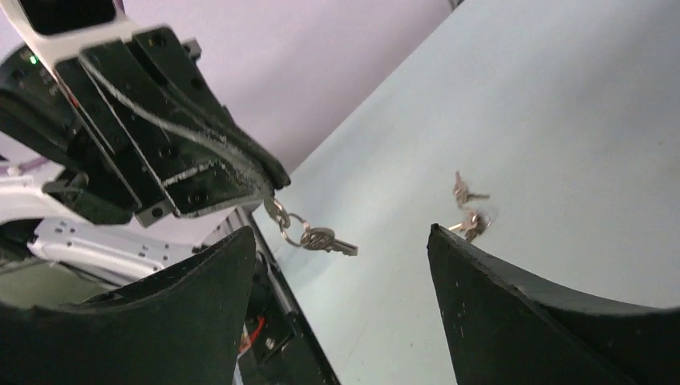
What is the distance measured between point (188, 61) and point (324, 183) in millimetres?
502

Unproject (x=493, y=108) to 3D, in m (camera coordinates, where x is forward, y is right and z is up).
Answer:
(0.544, 0.239, 0.135)

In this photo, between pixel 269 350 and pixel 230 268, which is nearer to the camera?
pixel 230 268

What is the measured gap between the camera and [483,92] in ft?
1.90

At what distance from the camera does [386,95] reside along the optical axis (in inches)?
29.20

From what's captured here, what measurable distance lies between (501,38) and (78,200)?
2.258 feet

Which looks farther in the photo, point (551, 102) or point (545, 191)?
point (551, 102)

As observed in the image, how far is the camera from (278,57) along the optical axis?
724 mm

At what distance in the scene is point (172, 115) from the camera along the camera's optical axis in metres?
0.17

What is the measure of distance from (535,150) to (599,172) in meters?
0.08

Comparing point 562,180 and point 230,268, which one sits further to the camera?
point 562,180

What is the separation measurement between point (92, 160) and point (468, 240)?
0.40 metres

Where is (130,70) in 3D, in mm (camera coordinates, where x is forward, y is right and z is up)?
(173, -108, 62)

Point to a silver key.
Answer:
[329,240]

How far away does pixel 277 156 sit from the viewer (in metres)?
0.82

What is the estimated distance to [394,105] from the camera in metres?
0.70

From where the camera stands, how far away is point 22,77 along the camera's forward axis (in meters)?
0.21

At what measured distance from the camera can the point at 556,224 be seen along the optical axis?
0.39 m
